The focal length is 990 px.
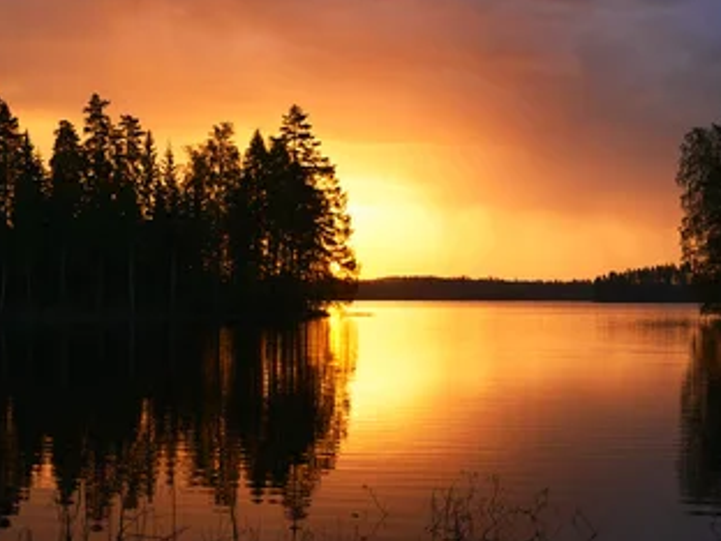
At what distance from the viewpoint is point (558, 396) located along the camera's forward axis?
3547cm

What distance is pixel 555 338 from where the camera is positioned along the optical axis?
249 ft

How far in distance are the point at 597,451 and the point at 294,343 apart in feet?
144

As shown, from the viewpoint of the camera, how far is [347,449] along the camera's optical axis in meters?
24.7

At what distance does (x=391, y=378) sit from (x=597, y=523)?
85.6 ft

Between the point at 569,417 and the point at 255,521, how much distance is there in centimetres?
1532

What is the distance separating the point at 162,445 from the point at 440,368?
977 inches

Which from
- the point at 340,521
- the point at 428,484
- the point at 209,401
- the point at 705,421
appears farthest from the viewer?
the point at 209,401

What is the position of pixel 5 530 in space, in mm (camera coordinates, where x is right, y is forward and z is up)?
(-5807, 16636, -4274)

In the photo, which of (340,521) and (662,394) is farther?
(662,394)

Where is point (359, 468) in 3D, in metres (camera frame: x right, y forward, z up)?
(-0.01, 22.39, -4.47)

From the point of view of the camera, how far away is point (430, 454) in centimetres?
2431

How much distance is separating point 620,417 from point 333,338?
46.4 m

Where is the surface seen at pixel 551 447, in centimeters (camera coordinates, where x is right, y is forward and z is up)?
(488, 2499, -452)

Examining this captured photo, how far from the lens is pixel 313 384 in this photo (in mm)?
39369

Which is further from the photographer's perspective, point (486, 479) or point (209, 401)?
point (209, 401)

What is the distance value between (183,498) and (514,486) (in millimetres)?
6645

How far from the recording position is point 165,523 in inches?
673

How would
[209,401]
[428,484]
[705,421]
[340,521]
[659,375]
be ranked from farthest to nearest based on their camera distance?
[659,375]
[209,401]
[705,421]
[428,484]
[340,521]

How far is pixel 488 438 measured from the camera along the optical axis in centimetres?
2658

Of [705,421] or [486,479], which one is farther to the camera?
[705,421]

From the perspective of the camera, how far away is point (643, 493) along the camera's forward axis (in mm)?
19505

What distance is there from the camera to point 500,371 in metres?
46.4
